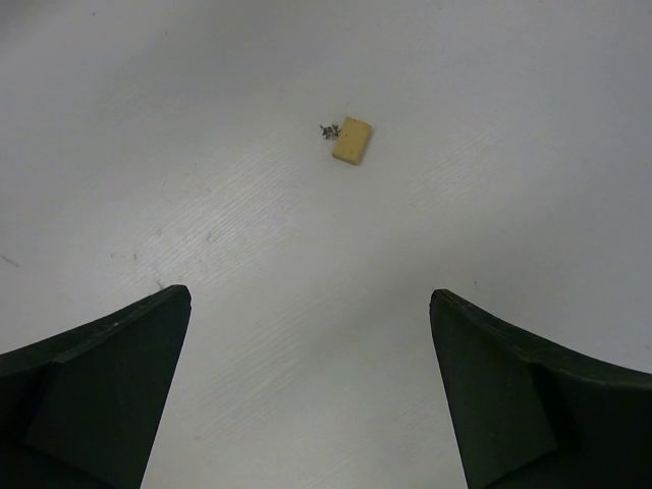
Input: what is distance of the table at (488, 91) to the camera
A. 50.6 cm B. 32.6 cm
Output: B. 32.6 cm
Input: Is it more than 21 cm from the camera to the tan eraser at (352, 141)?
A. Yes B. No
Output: A. Yes
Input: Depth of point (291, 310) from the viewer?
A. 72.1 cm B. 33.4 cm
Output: B. 33.4 cm
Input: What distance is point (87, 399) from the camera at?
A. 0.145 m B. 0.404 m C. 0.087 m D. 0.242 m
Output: C. 0.087 m
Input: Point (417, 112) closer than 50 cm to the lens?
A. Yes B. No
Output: A. Yes
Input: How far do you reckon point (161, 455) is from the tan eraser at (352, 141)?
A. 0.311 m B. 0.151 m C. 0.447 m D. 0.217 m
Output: A. 0.311 m
